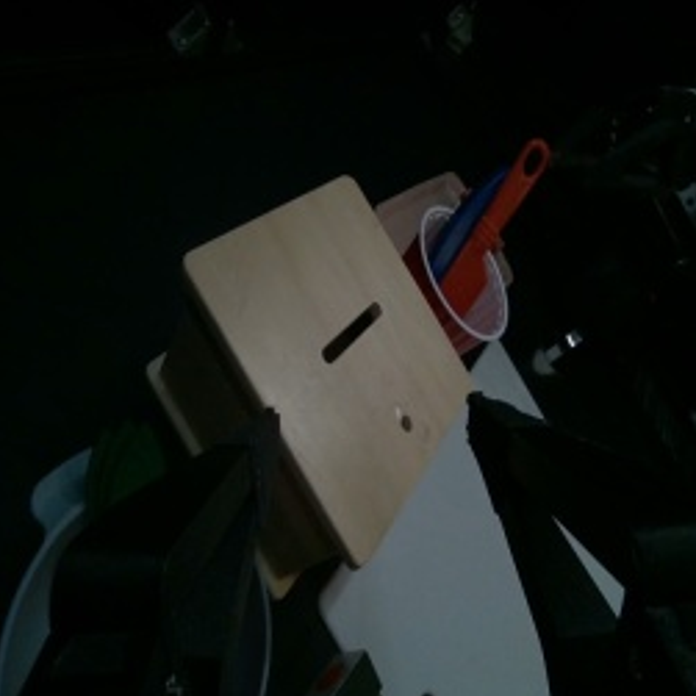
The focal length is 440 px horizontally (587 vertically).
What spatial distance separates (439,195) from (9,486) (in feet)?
1.820

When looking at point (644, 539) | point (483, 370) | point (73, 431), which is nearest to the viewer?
point (644, 539)

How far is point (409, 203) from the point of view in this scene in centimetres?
58.3

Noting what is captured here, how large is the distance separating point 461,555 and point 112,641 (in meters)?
0.377

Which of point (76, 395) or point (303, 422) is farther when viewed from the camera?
point (76, 395)

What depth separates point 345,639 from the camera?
31.4cm

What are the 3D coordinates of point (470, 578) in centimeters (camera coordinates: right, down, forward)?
(11.3, 16.0, 39.8)

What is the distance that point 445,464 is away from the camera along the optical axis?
42.5 cm

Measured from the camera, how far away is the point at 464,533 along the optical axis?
1.348 ft

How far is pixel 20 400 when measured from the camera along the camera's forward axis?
27.7 centimetres

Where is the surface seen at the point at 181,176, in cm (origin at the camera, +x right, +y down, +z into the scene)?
(-15.6, -12.2, 40.9)

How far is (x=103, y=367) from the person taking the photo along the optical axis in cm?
31.1

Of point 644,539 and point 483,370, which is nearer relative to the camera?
point 644,539

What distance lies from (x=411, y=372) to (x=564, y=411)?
18.05 inches

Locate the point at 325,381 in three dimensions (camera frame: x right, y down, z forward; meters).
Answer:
(-0.012, 0.014, 0.245)

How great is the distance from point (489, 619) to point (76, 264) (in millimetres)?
415

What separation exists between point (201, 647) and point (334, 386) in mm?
153

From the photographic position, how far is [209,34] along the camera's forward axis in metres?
0.471

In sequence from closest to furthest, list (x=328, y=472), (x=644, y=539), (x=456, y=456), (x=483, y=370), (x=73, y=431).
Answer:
(x=644, y=539), (x=328, y=472), (x=73, y=431), (x=456, y=456), (x=483, y=370)

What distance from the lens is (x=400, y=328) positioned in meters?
0.291

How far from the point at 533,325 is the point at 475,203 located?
11.44 inches

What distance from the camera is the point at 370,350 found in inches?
10.66

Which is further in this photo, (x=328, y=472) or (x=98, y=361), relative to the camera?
(x=98, y=361)
